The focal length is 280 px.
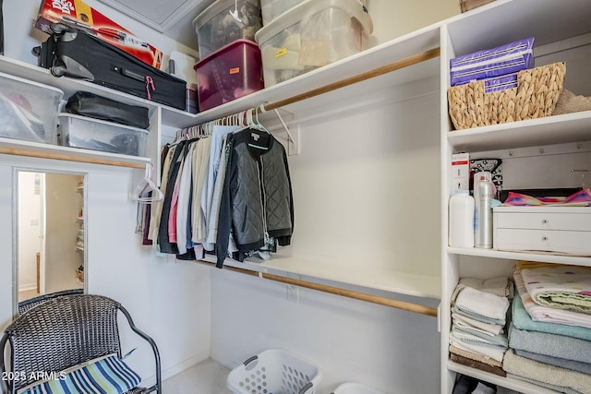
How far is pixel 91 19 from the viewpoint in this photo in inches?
60.2

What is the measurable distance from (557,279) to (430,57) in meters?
0.85

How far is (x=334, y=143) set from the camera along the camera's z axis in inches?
64.9

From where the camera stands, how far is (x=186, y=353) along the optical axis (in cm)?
225

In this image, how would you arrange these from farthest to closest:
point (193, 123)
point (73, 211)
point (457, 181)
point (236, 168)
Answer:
point (193, 123), point (73, 211), point (236, 168), point (457, 181)

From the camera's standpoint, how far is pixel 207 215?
4.68 feet

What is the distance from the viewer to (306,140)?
5.78 feet

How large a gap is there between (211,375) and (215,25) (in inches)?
97.3

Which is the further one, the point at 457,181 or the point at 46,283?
the point at 46,283

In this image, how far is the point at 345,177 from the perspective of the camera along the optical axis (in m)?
1.60

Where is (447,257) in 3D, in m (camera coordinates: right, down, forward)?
(0.52, 0.21, 0.95)

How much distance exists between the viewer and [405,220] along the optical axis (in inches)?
55.2

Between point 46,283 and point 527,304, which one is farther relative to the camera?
point 46,283

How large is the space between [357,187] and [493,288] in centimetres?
76

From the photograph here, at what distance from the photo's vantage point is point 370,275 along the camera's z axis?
1330mm

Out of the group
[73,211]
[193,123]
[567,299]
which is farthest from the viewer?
[193,123]

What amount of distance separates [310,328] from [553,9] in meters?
1.82

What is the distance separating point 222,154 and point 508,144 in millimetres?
1239

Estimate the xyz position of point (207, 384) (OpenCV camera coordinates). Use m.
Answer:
(-0.65, 1.37, 2.06)

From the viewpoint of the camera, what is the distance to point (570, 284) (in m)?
0.82

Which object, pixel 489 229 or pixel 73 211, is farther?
pixel 73 211

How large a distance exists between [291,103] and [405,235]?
91 centimetres

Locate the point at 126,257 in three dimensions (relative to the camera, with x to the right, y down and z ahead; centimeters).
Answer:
(-115, 42, 191)
